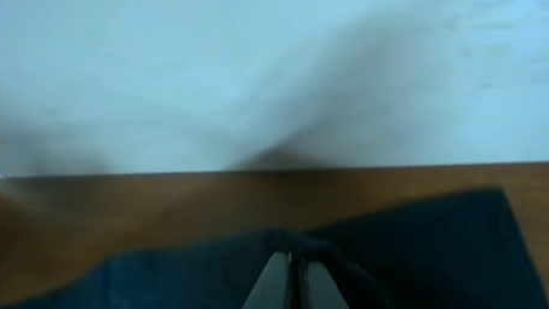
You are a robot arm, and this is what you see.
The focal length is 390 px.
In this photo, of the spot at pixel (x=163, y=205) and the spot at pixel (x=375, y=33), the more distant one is the spot at pixel (x=163, y=205).
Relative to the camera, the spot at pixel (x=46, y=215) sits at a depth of 28.5 inches.
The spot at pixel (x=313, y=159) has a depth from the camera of 18.0 inches.
